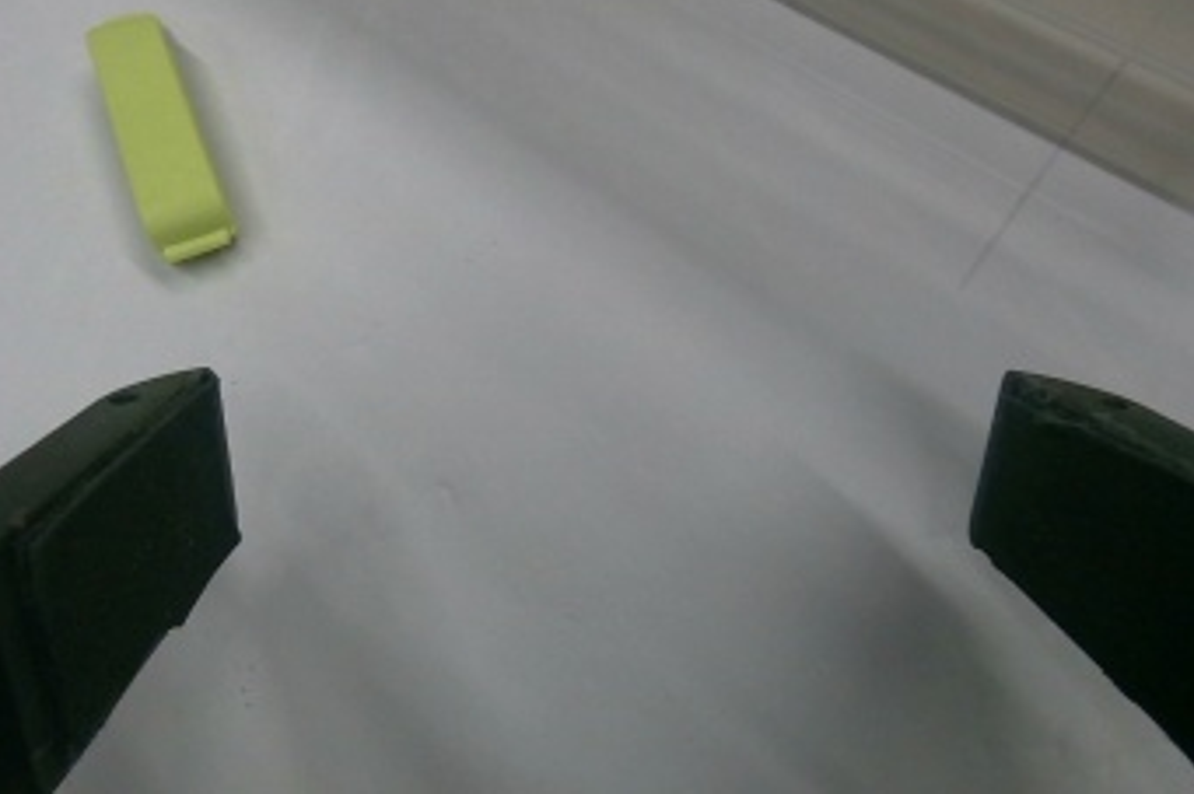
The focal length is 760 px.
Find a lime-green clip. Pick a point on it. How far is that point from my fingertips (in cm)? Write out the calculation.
Where the fingertips would meet: pixel (598, 418), depth ≈ 11.2 cm
Lime-green clip: pixel (162, 134), depth ≈ 12.7 cm
Ahead = object depth - fingertip depth = 12.7 - 11.2 = 1.5 cm
Right of the fingertips ≈ -7.2 cm
Down from the fingertips ≈ -4.7 cm
Total distance = √(ahead² + right² + down²) = √(1.5² + (-7.2)² + (-4.7)²) = 8.7 cm
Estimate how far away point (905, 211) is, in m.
0.133
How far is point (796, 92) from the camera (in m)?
0.148
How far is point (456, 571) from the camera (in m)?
0.103
